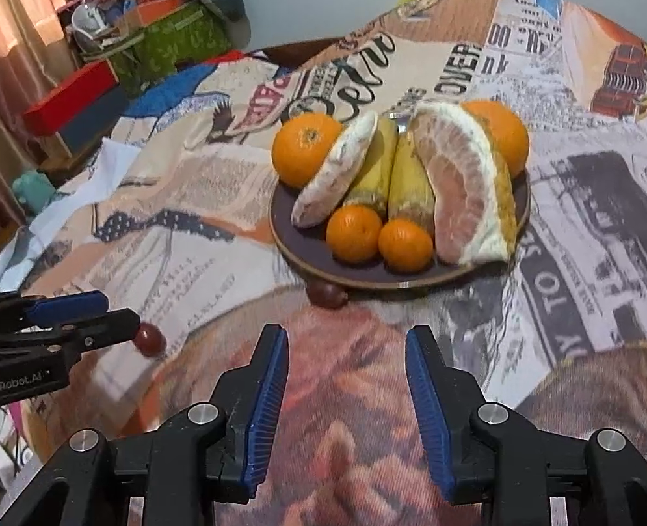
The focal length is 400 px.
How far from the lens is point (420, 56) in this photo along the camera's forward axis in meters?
0.498

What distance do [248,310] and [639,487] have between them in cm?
23.4

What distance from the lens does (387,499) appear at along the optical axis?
6.15 inches

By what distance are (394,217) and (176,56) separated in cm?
150.2

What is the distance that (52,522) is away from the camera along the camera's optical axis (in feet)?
0.162

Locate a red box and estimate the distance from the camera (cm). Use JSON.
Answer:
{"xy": [73, 106], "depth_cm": 89.9}

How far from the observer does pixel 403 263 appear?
23.4 cm

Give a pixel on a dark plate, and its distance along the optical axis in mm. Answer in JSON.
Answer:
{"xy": [290, 233], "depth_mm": 288}

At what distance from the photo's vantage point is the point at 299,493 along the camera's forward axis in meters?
0.167

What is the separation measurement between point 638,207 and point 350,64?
0.401 metres

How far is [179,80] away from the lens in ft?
3.307

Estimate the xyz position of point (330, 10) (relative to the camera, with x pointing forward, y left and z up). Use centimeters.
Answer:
(139.4, -1.8, 101.4)

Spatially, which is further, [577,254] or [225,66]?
[225,66]

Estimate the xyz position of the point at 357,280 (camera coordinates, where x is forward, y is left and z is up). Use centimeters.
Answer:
(24.2, -2.0, -1.0)

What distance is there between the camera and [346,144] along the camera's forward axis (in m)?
0.256

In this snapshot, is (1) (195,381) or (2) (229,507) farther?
(1) (195,381)

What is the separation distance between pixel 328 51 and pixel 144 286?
1.880ft

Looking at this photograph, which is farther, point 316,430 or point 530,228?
point 530,228

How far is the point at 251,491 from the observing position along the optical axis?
6.7 centimetres
